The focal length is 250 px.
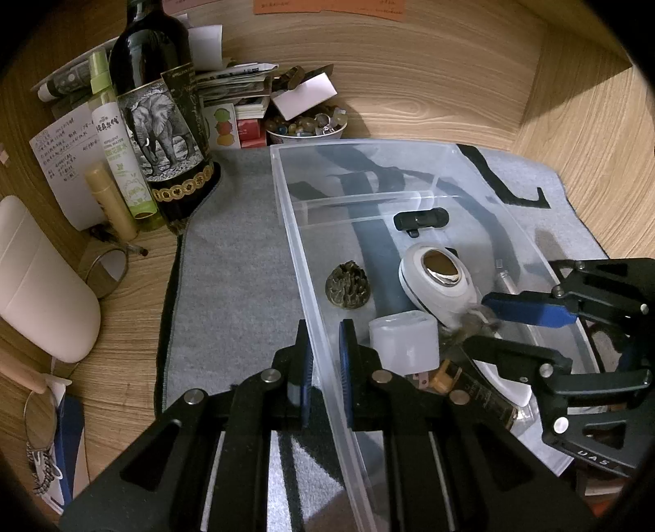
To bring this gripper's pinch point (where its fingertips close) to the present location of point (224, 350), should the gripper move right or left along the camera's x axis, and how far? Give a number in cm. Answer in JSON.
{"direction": "left", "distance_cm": 7.1}

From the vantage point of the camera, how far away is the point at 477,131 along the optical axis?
1.276ft

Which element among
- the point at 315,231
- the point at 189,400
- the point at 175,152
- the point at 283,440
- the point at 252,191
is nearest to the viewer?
the point at 189,400

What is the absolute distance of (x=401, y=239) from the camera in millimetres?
223

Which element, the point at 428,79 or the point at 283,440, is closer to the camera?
the point at 283,440

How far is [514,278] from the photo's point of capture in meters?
0.15

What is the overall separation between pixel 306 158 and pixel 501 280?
18.2 cm

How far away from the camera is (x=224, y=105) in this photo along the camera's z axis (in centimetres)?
20.6

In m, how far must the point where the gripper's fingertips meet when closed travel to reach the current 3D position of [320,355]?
0.04

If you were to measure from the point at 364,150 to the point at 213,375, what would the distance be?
0.661 ft

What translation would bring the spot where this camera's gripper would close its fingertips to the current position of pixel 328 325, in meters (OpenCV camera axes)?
(0.001, 0.008, 0.041)

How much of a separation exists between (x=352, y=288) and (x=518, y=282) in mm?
126

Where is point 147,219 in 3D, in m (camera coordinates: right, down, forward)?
(-0.201, -0.051, 0.227)

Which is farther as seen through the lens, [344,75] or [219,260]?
[344,75]

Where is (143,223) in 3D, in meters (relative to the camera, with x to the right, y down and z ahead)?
(-0.211, -0.047, 0.230)

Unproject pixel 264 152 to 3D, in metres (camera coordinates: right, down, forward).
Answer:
(-0.070, -0.125, 0.256)

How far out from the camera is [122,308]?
17.9cm

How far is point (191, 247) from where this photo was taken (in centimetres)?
20.0

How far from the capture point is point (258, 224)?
0.23m

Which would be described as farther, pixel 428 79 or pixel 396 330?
pixel 428 79

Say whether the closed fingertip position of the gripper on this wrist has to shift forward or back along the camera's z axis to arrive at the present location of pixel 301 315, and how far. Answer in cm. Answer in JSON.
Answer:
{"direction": "forward", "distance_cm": 4.6}

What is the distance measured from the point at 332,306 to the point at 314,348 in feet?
0.29

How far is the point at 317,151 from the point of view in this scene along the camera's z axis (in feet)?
0.58

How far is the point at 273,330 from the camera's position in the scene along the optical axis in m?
0.17

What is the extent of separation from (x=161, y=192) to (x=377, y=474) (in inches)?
10.64

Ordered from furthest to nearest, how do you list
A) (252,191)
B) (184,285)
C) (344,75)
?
(344,75), (252,191), (184,285)

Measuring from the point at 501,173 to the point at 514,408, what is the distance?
359mm
